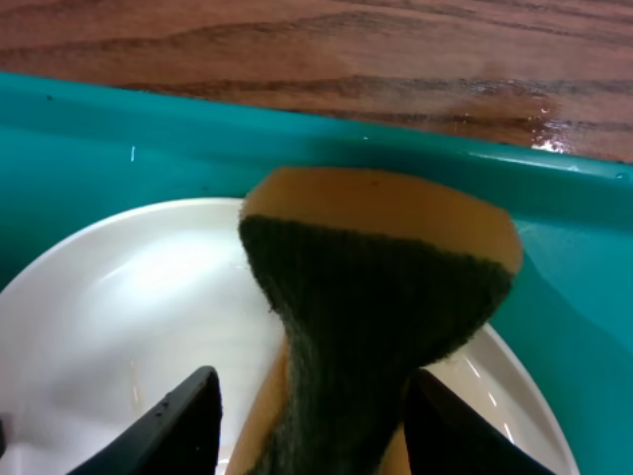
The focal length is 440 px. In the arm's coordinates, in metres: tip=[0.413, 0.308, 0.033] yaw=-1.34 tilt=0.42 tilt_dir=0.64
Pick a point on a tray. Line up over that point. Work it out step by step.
Tray: pixel (27, 155)
Where the gripper would land: (331, 343)
Error right in the picture ≈ -0.109 m
Error up in the picture ≈ 0.058 m
Picture right, in the arm's axes = (cos(yaw), sin(yaw)) = (cos(-1.34), sin(-1.34)) = (0.229, -0.973)
Picture up, in the arm's axes = (-sin(yaw), cos(yaw)) = (0.973, 0.229)
Move = error right × picture right + error up × picture up = -0.109 × (0.229, -0.973) + 0.058 × (0.973, 0.229) = (0.031, 0.119) m
New position = tip + move = (0.413, 0.308) + (0.031, 0.119) = (0.444, 0.427) m
Distance to move = √(0.031² + 0.119²) = 0.123 m
Lined up already (within 0.02 m)? 0.123 ≥ 0.02, so no
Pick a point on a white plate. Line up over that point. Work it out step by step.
White plate: pixel (134, 307)
Where the gripper would land: (331, 343)
Error right in the picture ≈ -0.061 m
Error up in the picture ≈ 0.009 m
Picture right, in the arm's axes = (cos(yaw), sin(yaw)) = (cos(-1.34), sin(-1.34)) = (0.229, -0.973)
Picture up, in the arm's axes = (-sin(yaw), cos(yaw)) = (0.973, 0.229)
Move = error right × picture right + error up × picture up = -0.061 × (0.229, -0.973) + 0.009 × (0.973, 0.229) = (-0.005, 0.061) m
New position = tip + move = (0.413, 0.308) + (-0.005, 0.061) = (0.408, 0.369) m
Distance to move = √((-0.005)² + 0.061²) = 0.061 m
Lined up already (within 0.02 m)? 0.061 ≥ 0.02, so no
